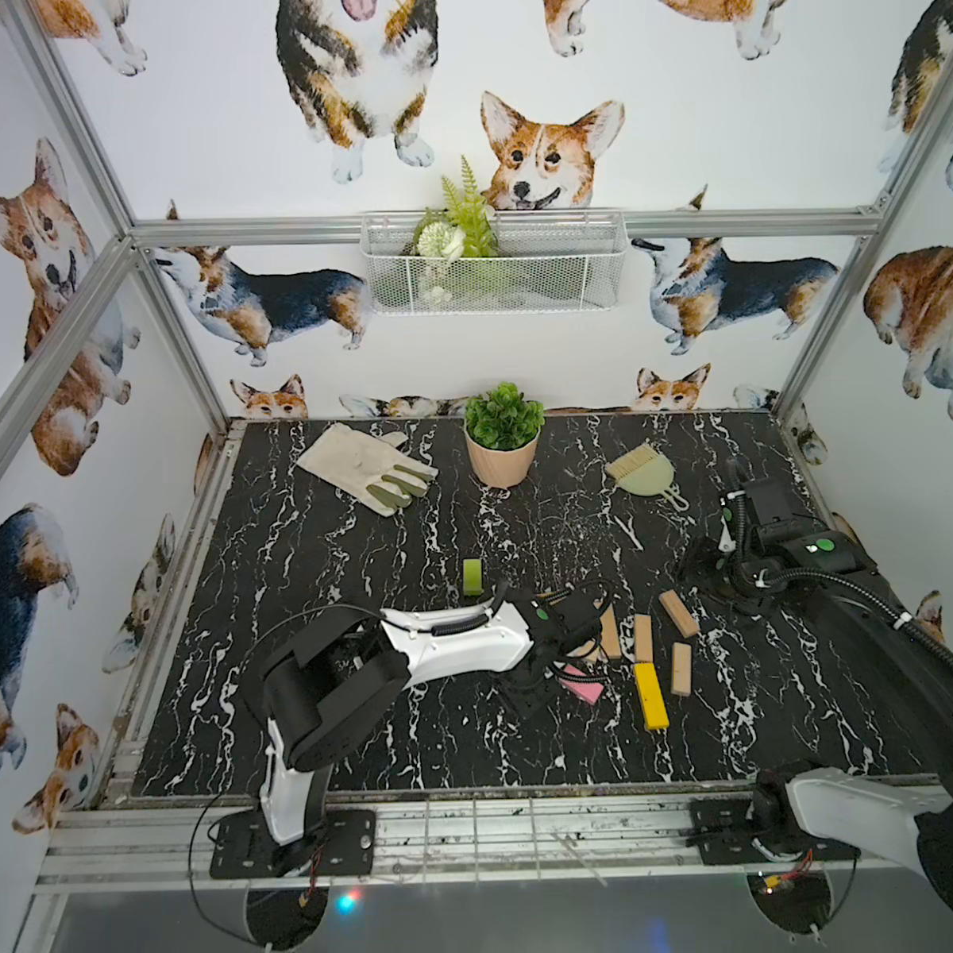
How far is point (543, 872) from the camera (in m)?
0.733
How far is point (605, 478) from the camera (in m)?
1.143
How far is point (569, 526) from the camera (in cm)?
106.6
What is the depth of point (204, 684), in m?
0.890
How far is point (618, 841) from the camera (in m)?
0.760
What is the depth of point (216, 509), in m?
1.118
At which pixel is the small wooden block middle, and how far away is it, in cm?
(642, 625), 93.5 cm
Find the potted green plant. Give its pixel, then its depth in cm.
(502, 428), 103.6 cm
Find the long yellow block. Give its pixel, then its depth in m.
(653, 711), 0.852 m
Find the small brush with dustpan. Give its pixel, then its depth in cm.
(644, 471), 114.2 cm
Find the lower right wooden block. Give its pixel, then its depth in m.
(683, 653), 0.908 m
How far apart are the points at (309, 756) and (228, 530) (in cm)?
69.1
